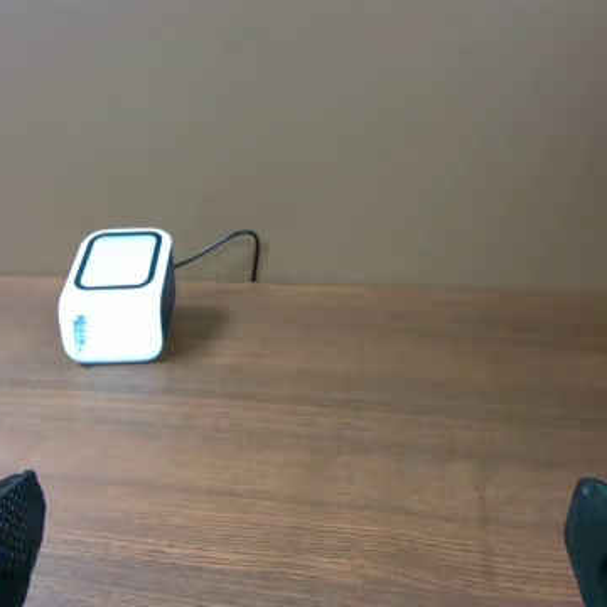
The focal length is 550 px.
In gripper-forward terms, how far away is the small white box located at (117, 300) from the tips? About 14.0 inches
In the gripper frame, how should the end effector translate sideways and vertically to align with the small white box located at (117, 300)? 6.5 inches to the left, 4.9 inches down
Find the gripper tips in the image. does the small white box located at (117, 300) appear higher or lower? Higher
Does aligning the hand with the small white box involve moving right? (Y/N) N
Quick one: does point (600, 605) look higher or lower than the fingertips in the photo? Lower
